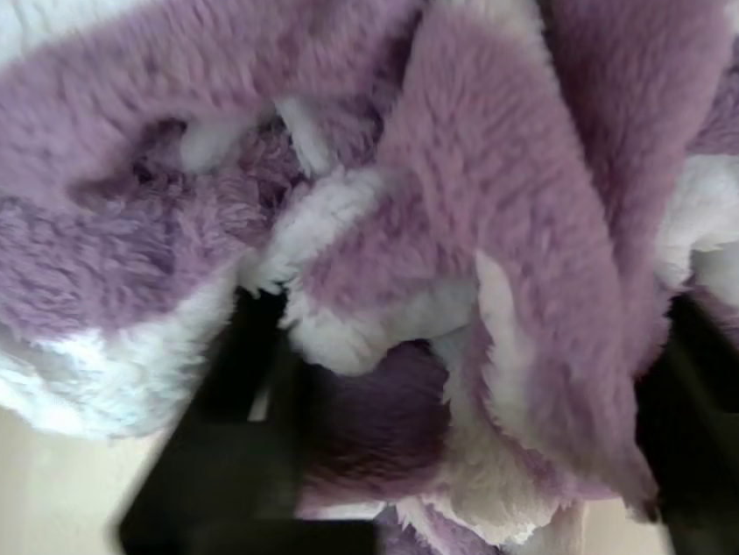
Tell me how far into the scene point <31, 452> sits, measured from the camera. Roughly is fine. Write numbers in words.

fourteen centimetres

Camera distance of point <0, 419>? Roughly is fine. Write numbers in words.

fourteen centimetres

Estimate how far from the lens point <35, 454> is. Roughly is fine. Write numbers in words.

fourteen centimetres

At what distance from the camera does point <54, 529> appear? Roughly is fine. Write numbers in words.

fifteen centimetres

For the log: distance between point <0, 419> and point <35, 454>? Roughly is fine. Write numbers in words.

one centimetre

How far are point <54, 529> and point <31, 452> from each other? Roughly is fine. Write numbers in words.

two centimetres

